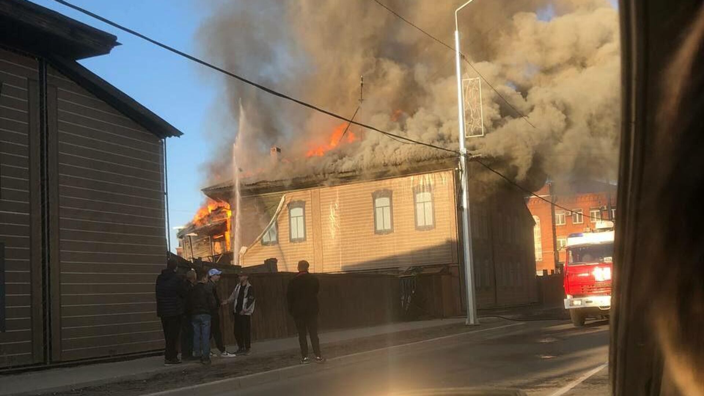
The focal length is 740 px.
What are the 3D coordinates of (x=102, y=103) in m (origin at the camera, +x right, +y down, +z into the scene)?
(-5.02, -1.90, 14.81)

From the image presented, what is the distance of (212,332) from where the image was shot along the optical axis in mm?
14258

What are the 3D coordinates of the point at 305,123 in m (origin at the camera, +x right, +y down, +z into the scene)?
(-2.56, -4.14, 40.59)

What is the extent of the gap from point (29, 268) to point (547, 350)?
9.34 metres

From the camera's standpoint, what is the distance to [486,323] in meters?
22.1

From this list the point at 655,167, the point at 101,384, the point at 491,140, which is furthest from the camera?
the point at 491,140

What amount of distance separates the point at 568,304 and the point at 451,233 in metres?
11.2

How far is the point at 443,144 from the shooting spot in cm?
3077

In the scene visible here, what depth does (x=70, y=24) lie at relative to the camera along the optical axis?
13516 millimetres

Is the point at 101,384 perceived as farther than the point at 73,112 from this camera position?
No

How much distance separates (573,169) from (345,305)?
14.4 m

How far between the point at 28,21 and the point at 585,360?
10.7 m

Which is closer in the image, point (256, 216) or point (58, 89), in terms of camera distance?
point (58, 89)

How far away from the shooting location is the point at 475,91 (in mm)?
28422

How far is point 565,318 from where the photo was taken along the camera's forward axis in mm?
24000

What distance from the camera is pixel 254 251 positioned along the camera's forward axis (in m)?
35.3

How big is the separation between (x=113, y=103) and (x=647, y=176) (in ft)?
48.5

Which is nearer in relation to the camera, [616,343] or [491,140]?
[616,343]

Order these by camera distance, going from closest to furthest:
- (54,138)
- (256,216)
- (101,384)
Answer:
(101,384) < (54,138) < (256,216)

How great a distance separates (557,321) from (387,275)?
5.90m

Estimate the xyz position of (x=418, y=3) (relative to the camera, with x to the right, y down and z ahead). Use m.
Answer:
(3.42, -9.93, 37.62)

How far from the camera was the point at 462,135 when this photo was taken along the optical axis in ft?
71.3

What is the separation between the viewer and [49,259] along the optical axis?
13117mm
